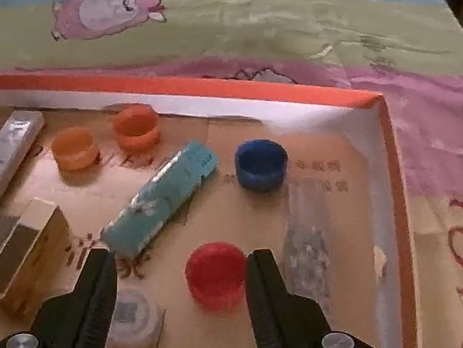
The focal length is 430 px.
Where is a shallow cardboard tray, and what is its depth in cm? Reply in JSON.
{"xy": [164, 88], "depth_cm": 27.9}
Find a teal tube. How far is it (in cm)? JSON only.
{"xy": [161, 205], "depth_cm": 22.7}
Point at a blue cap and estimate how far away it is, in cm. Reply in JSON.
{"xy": [260, 165], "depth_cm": 24.1}
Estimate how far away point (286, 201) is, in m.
0.236
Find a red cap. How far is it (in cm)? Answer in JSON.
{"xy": [215, 276], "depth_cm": 19.5}
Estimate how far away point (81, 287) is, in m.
0.100
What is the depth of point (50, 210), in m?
0.221
